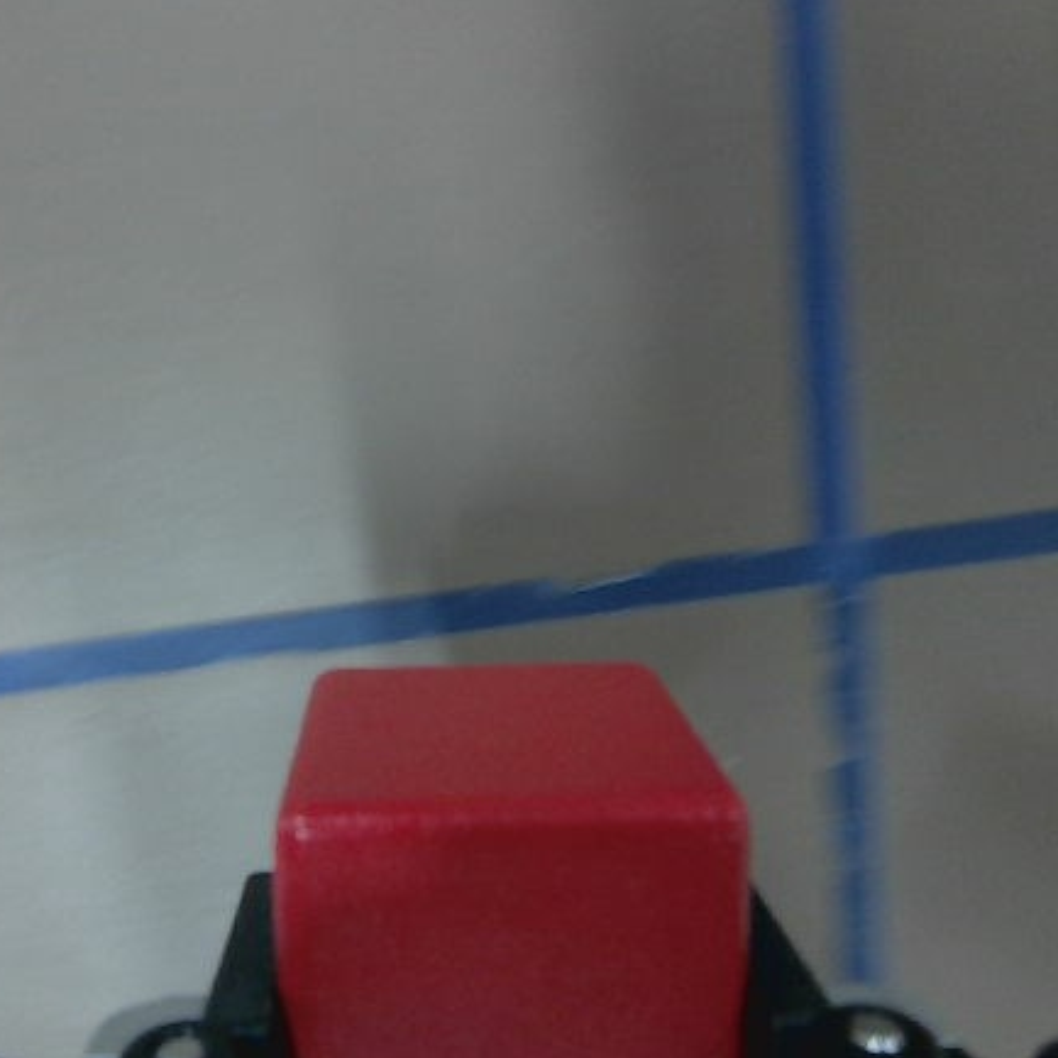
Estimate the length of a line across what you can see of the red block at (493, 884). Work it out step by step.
Actual span ≈ 5.0 cm
Edges: (274, 884), (746, 884)
Apparent span = 746 - 274 = 472 px
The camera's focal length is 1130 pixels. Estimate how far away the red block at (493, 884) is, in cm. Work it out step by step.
Depth = focal length * actual span / apparent span = 1130 * 5.0 / 472 = 12.0 cm
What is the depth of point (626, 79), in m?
0.239
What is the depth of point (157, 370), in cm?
24.7
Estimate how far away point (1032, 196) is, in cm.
24.1
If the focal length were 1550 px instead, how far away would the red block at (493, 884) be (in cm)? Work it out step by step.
Depth = focal length * actual span / apparent span = 1550 * 5.0 / 472 = 16.4 cm
